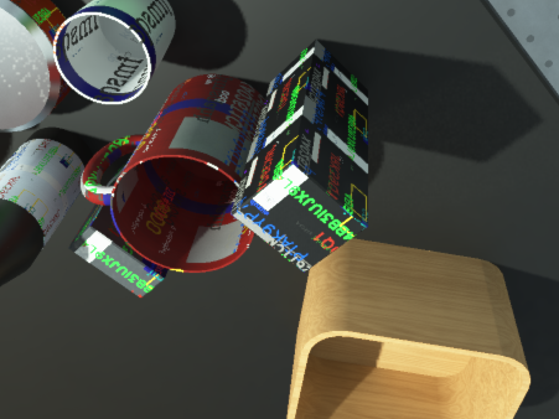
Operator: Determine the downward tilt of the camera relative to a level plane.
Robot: ~53 degrees
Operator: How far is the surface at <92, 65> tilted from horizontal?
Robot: ~88 degrees
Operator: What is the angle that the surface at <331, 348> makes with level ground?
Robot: ~0 degrees
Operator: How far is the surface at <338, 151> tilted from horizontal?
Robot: ~90 degrees
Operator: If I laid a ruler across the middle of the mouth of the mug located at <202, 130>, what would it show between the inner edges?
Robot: ~2.7 inches
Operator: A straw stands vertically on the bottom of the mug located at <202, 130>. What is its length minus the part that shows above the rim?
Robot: ~3.3 inches
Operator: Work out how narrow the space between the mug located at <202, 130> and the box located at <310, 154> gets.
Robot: ~0.4 inches
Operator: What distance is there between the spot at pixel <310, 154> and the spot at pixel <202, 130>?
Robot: ~3.0 inches
